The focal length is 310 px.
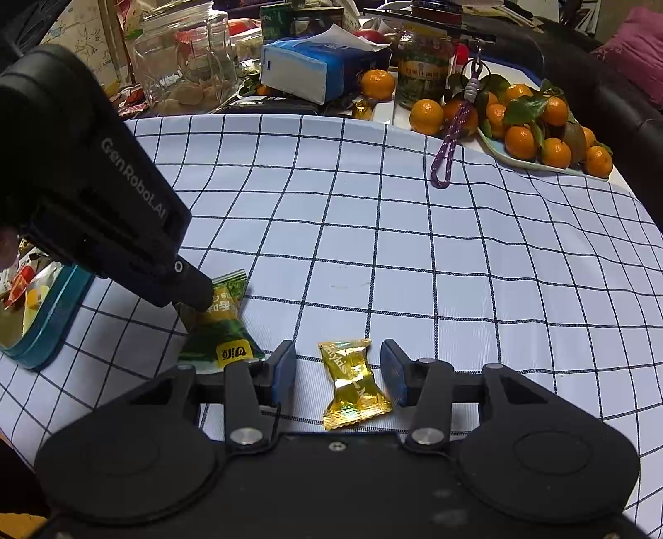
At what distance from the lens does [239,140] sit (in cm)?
28.4

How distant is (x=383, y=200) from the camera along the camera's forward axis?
251mm

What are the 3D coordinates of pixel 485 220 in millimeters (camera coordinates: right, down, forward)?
(120, -42, 233)

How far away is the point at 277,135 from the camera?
28.2cm

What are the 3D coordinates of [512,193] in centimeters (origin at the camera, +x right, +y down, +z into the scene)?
(16.6, -7.5, 25.8)

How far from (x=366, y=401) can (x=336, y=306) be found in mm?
65

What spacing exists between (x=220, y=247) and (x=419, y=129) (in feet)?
0.797

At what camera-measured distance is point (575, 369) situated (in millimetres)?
153

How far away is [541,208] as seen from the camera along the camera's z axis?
246mm

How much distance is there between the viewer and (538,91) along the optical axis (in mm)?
265

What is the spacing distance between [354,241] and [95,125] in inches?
7.32

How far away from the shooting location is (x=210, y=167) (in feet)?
0.932

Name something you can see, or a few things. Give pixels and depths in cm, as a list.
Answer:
- gold candy (352,384): 15.3 cm

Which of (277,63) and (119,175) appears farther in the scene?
(277,63)

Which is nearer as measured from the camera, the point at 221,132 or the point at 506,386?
the point at 506,386

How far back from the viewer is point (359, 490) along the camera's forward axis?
4.3 cm

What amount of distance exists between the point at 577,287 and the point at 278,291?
0.228m

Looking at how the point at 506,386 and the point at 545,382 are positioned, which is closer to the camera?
the point at 506,386
